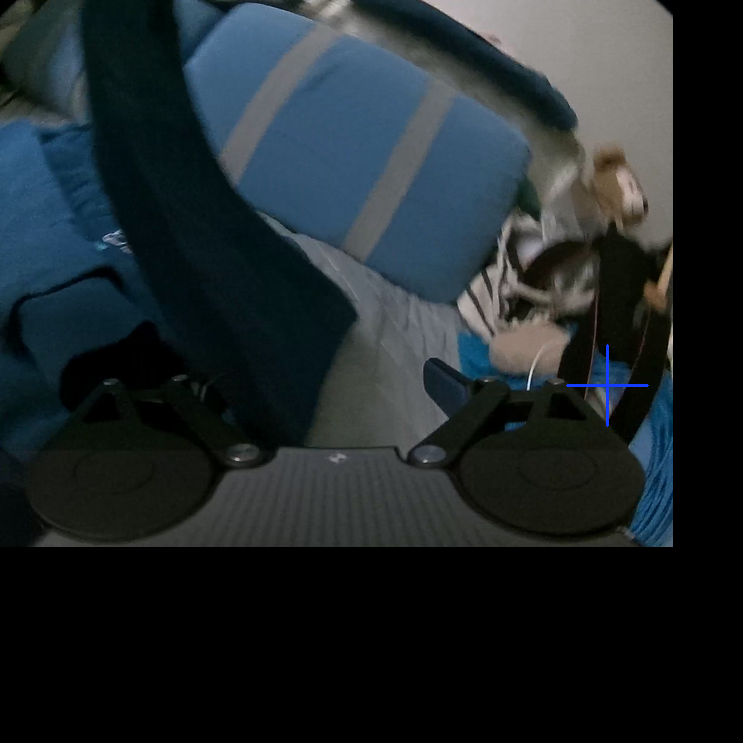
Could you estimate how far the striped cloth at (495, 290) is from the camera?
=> 0.41 m
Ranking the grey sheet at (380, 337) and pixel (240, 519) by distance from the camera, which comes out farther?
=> the grey sheet at (380, 337)
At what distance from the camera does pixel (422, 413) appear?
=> 0.27 m
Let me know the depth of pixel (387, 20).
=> 0.44 m
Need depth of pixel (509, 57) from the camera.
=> 0.41 m
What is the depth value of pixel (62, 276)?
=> 0.15 m
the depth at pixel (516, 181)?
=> 0.43 m
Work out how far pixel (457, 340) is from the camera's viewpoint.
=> 0.41 m
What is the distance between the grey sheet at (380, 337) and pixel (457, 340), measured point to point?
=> 0.14 m
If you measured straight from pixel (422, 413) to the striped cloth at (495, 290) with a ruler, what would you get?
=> 0.23 m
